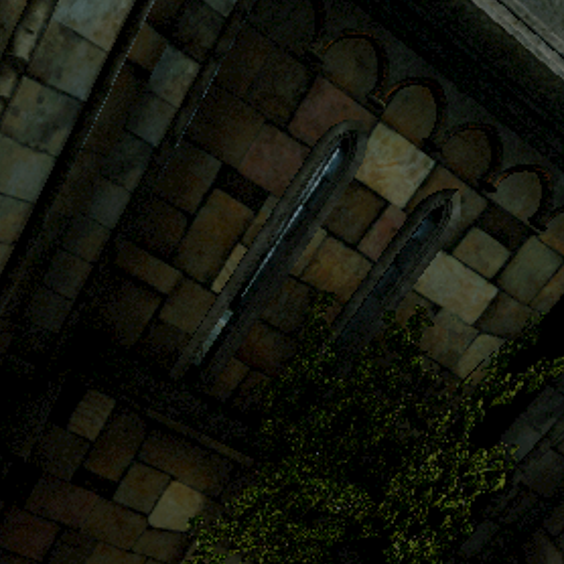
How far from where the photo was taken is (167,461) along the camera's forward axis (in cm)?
568

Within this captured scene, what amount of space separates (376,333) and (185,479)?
218cm

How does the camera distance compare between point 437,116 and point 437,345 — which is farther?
point 437,345

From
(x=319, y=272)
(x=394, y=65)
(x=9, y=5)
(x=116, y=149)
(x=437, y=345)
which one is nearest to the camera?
(x=9, y=5)

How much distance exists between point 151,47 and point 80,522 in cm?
402

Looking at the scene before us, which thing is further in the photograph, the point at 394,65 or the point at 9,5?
the point at 394,65

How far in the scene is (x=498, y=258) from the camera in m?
5.65

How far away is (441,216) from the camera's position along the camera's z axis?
550 centimetres

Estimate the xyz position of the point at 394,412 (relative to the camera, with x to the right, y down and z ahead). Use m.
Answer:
(0.96, 1.15, 5.51)

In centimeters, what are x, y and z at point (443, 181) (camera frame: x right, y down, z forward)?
(127, -75, 539)

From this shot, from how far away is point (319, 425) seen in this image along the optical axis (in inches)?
220

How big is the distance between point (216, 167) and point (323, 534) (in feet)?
11.4

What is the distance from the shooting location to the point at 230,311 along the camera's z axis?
8994mm

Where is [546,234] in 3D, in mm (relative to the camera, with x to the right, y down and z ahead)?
(2198, -352, 5652)

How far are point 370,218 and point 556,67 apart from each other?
1.63 m

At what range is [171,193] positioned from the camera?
5097mm

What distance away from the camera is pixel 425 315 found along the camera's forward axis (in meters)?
5.47

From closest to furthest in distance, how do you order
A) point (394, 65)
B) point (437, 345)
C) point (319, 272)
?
point (394, 65)
point (319, 272)
point (437, 345)

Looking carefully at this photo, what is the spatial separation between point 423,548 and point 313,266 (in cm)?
256

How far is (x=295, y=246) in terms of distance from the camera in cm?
534

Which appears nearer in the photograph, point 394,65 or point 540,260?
point 394,65

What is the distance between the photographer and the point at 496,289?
18.8 feet

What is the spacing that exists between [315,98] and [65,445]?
3.50m
